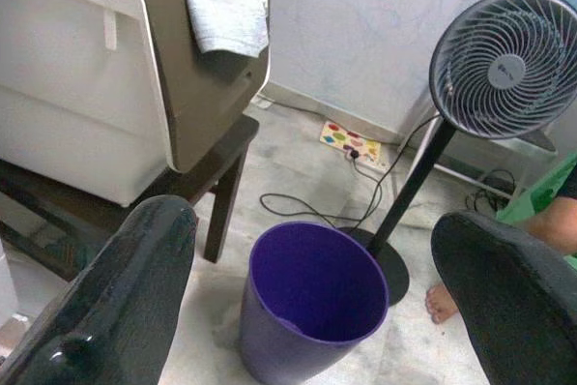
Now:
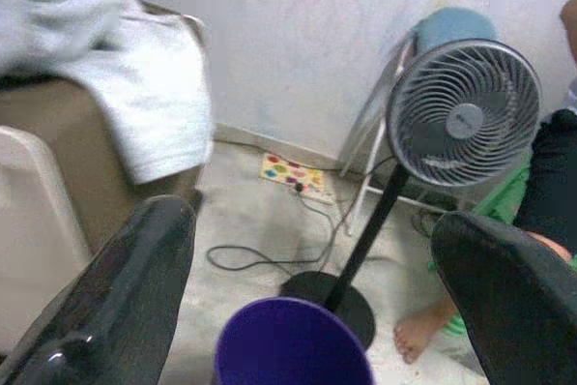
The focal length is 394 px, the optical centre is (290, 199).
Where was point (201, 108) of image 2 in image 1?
[256, 14]
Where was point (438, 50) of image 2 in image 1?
[487, 0]
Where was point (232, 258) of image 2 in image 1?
[282, 205]
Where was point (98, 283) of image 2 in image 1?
on the gripper
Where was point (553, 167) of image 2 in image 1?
out of view
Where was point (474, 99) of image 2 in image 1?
[517, 49]
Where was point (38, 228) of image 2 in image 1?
[133, 69]
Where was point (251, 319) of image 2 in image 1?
[288, 237]
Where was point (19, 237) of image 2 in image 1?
[121, 77]
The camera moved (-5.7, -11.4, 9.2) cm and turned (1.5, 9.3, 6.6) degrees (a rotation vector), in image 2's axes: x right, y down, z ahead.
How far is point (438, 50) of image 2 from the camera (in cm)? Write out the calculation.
In image 1: (487, 0)
Lens distortion: small
Corrected for the turn = (487, 0) rotated by (-1.5, -9.3, -6.6) degrees = (389, 8)
Disparity in x = 389 - 438 = -49 px
Pixels from centre = 389 - 290 = 99 px
Depth = (focal length × move right - pixels from centre × move ahead) / disparity = (394 × (-5.7) - 99 × 9.2) / (-49) = (-2245.8 - 910.8) / (-49) = -3156.6 / (-49) = 64.4 cm
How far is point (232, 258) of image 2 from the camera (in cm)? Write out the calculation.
In image 1: (282, 205)
Lens distortion: small
Corrected for the turn = (282, 205) rotated by (-1.5, -9.3, -6.6) degrees = (219, 220)
Disparity in y = 220 - 258 = -38 px
Pixels from centre = 220 - 199 = 21 px
Depth = (focal length × move down - pixels from centre × move ahead) / disparity = (394 × (-11.4) - 21 × 9.2) / (-38) = (-4491.6 - 193.2) / (-38) = -4684.8 / (-38) = 123.3 cm
